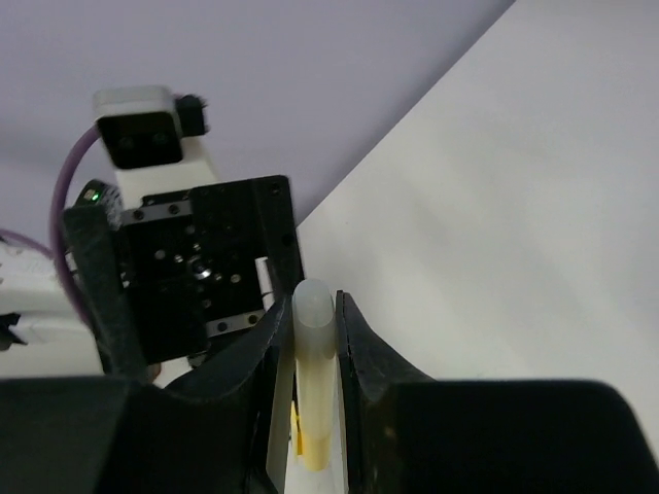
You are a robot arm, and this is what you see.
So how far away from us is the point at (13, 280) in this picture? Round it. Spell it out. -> thirty-nine centimetres
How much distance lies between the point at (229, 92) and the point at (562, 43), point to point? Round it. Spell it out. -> forty-five centimetres
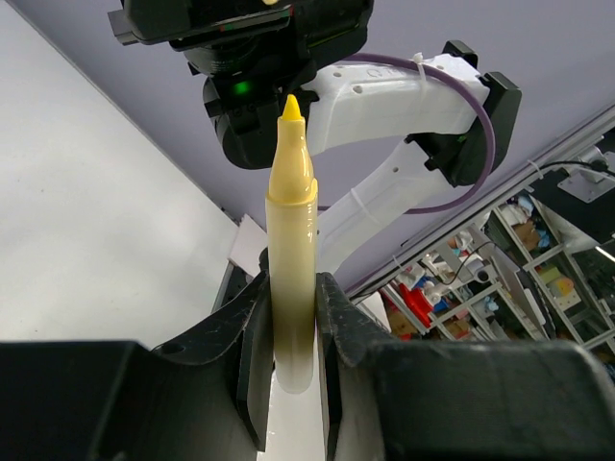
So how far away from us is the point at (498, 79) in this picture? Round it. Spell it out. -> thirty-three centimetres
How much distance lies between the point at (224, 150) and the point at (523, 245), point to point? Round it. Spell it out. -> four hundred forty-eight centimetres
